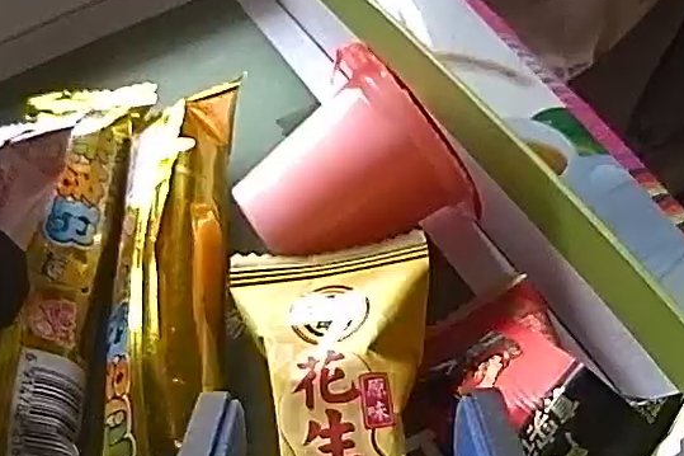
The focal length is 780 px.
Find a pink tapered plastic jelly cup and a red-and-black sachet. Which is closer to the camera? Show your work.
Pink tapered plastic jelly cup: pixel (348, 159), depth ≈ 15.8 cm
Red-and-black sachet: pixel (522, 365), depth ≈ 13.4 cm
Compare the depths: 13.4 < 15.8
Closer to the camera: red-and-black sachet
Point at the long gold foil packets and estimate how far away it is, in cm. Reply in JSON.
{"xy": [79, 338], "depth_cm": 15.1}
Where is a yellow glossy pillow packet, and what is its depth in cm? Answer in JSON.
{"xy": [353, 424], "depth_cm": 12.8}
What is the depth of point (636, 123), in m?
0.65
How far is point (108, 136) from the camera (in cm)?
18.4
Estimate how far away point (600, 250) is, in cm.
13.7
